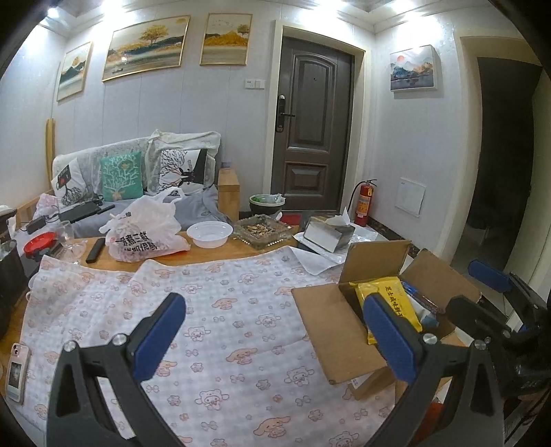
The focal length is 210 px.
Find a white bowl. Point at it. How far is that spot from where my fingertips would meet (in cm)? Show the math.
Where the fingertips would meet: at (274, 287), depth ~ 13.1 cm
White bowl: at (207, 235), depth ~ 60.5 cm
Forward = object depth - fingertip depth = 60.5 - 13.1 = 47.4 cm
Right of the fingertips ~ -20.0 cm
Down from the fingertips ~ -2.8 cm
Straight-line distance = sqrt(forward**2 + right**2 + down**2) = sqrt(47.4**2 + (-20.0)**2 + (-2.8)**2) = 51.5 cm
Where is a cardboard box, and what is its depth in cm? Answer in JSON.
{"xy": [330, 309], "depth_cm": 24.8}
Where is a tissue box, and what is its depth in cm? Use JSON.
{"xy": [331, 238], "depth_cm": 52.7}
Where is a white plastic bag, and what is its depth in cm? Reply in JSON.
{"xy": [144, 231], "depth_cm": 43.3}
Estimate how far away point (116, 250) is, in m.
0.440
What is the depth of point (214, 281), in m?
0.456
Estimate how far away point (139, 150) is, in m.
1.330
